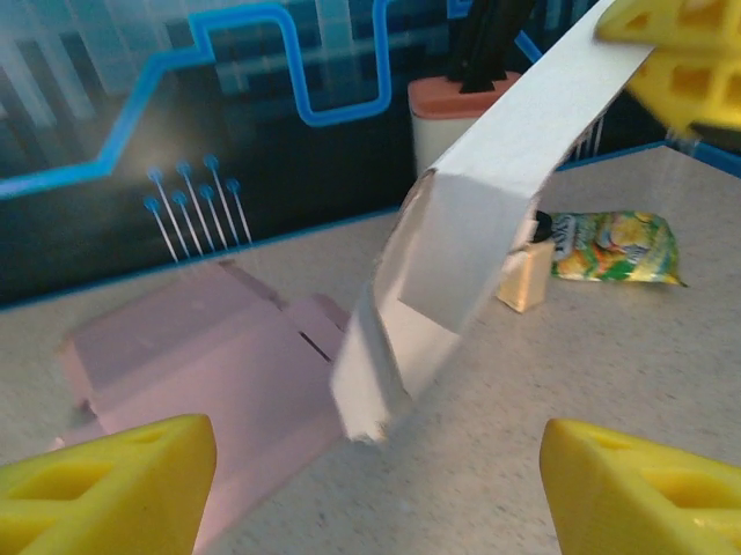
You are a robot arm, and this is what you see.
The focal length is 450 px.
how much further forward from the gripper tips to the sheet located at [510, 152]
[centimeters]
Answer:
Depth-wise, along the approach, the sheet lies in front of the fingers by 4.0cm.
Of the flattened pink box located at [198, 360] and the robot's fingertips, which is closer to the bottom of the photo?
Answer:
The robot's fingertips are closer to the bottom edge than the flattened pink box located at [198, 360].
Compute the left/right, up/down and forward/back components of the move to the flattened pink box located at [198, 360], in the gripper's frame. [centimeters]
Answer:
In the end effector's own frame, reaching the flattened pink box located at [198, 360] takes a move of 17.8cm left, 20.5cm down and 29.2cm forward.
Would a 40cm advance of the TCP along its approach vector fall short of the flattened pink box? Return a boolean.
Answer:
false
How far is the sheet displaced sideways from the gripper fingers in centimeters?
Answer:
The horizontal offset in the image from the tool tip to the sheet is 3.1cm right.
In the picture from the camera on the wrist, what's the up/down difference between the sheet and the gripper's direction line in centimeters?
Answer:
In the tool frame, the up-or-down offset from the tool line to the sheet is 5.1cm up.
